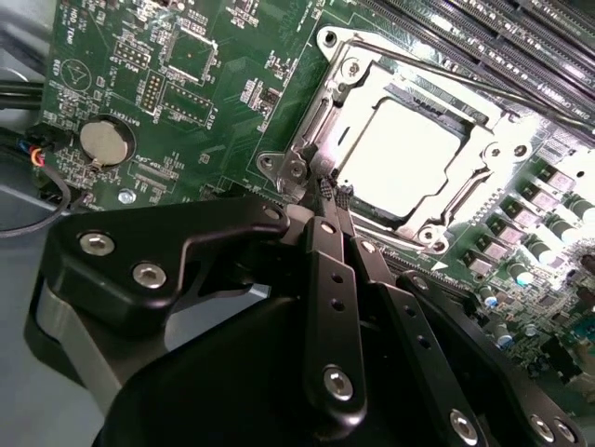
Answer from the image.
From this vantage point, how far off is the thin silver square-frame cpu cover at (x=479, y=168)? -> approx. 6.3 inches
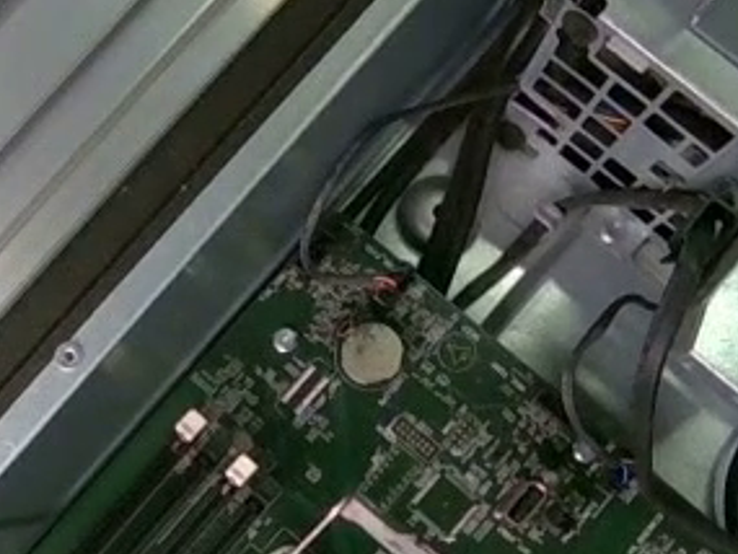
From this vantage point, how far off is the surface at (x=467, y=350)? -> approx. 13.1 inches
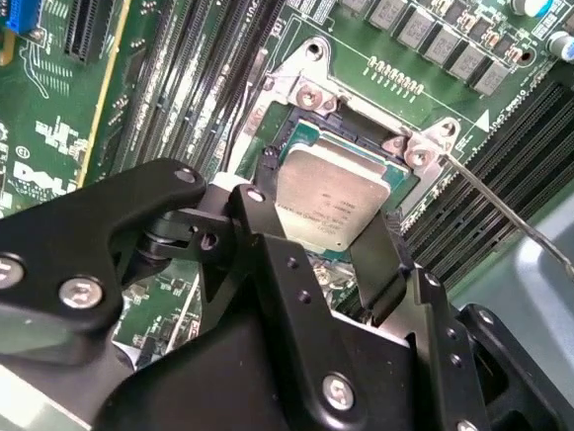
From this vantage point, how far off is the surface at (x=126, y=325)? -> approx. 8.4 inches
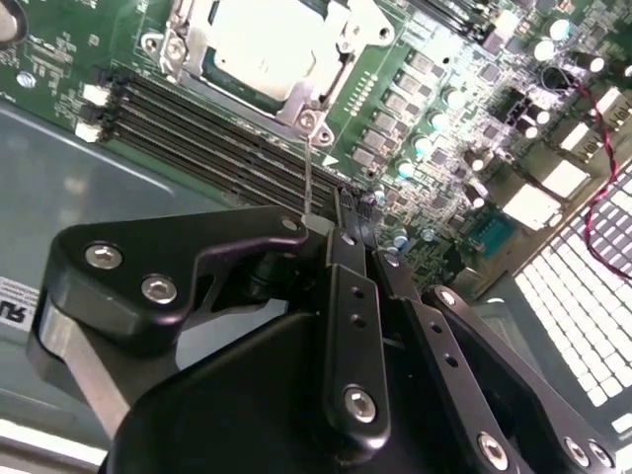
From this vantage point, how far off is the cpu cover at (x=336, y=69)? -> approx. 7.2 inches
